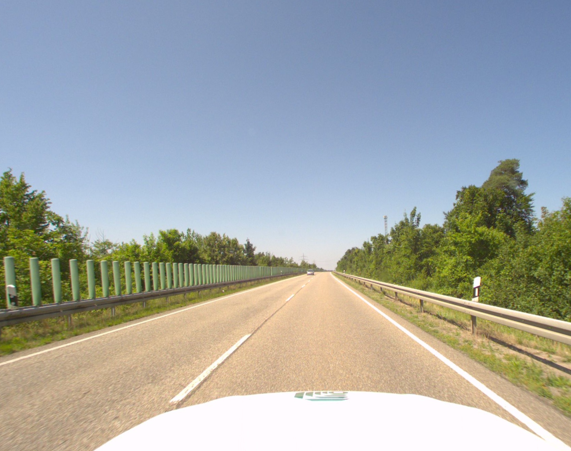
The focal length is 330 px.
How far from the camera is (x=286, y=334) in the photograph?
7529mm

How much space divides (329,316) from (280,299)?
6.42m

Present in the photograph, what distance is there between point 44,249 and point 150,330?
1655cm

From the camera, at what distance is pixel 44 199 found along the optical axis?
77.7 feet

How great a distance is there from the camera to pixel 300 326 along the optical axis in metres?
8.57

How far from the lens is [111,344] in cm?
716

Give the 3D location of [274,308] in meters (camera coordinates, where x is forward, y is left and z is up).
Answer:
(12.63, 0.41, -3.20)

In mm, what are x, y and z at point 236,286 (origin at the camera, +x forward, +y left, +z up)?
(27258, 3951, -5035)

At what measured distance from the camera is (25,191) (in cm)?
2274

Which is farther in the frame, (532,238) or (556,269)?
(532,238)

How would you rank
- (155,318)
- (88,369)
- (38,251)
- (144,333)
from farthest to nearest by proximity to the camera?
(38,251), (155,318), (144,333), (88,369)

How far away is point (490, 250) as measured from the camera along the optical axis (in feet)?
51.7

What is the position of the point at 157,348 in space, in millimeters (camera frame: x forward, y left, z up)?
(6552, 2511, -2416)

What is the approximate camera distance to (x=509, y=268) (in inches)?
443

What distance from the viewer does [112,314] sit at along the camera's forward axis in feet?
38.0

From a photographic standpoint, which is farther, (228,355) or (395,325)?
(395,325)

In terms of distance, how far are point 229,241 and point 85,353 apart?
4426cm

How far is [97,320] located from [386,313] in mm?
9107

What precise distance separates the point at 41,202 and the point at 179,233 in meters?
9.80

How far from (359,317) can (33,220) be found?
2083 centimetres

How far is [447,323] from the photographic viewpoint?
8749mm

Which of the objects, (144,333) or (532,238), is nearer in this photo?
(144,333)

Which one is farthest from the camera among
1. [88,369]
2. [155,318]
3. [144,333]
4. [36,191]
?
[36,191]
